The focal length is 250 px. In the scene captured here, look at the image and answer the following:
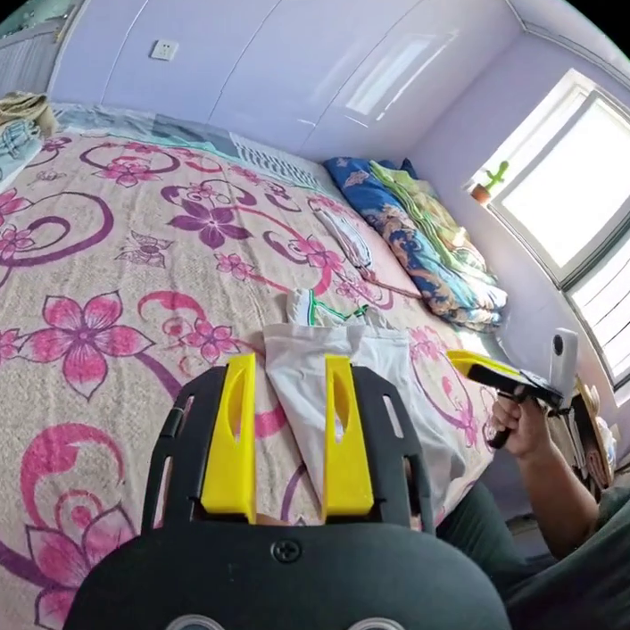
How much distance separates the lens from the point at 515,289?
5.069 feet

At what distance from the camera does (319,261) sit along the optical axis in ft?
2.495

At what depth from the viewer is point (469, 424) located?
68.7cm

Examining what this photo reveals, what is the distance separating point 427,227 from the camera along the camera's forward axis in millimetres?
1384

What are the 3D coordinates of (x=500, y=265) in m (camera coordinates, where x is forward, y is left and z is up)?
(1.634, -1.406, 0.426)

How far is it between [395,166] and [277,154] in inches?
44.63

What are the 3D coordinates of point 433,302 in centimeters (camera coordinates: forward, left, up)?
(110.6, -54.6, 7.3)

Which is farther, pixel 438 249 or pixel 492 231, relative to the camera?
pixel 492 231

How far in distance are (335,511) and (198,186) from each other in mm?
856

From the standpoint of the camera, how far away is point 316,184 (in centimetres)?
157.4

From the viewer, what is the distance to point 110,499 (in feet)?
0.485

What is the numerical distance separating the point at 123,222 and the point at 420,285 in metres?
1.161

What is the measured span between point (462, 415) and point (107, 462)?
0.880 m

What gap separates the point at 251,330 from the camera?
0.434 metres

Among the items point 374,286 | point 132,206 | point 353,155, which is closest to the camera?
point 132,206

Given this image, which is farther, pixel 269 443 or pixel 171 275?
pixel 171 275

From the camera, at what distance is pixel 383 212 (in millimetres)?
1411

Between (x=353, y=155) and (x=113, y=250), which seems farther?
(x=353, y=155)

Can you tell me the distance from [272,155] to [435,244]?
115.6 cm

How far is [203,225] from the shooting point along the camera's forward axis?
563 millimetres

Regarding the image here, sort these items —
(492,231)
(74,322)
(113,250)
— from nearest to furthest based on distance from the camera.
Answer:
1. (74,322)
2. (113,250)
3. (492,231)

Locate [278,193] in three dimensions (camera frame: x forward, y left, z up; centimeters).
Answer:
(101.2, 14.4, 52.2)

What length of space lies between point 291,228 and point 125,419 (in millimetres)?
729
